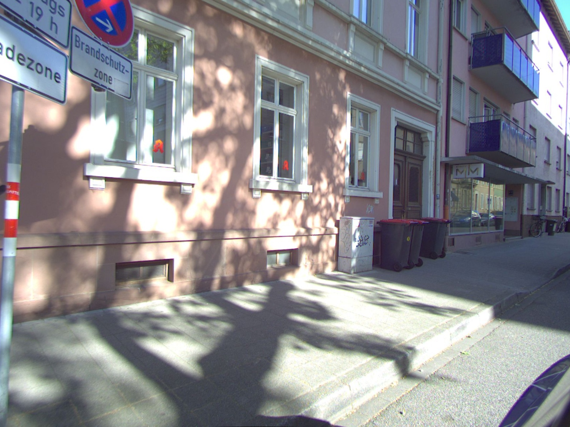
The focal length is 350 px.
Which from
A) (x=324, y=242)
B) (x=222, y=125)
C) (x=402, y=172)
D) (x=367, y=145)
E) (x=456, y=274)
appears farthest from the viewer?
(x=402, y=172)

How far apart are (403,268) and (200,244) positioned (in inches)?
179

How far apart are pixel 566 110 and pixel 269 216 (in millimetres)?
28368

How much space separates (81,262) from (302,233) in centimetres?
374

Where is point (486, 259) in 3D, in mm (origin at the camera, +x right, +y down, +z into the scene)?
(5411, 1182, 9972)

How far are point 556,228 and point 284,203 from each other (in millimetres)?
21957

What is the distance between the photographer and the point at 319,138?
690cm

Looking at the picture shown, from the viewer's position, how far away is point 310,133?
6.69m

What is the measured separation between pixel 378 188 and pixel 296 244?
3030 millimetres

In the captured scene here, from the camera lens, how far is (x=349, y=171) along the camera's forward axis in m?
7.59

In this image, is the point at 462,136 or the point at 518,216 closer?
the point at 462,136

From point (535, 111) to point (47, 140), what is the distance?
72.6ft

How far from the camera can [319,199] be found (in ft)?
22.7

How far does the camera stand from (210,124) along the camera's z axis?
16.8 ft

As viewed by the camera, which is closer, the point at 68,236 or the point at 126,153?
the point at 68,236

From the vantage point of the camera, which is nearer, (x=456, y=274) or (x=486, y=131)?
(x=456, y=274)

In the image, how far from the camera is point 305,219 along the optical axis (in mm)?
6668

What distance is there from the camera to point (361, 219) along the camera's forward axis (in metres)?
7.22

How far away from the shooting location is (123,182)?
4228mm

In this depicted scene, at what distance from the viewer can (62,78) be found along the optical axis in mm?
2040

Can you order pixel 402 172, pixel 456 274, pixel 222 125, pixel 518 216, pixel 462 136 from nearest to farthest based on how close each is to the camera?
pixel 222 125 → pixel 456 274 → pixel 402 172 → pixel 462 136 → pixel 518 216

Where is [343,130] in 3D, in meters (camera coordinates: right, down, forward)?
(1.21, -1.65, 7.44)

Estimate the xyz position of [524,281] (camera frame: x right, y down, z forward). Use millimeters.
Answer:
(4926, 1344, 7711)
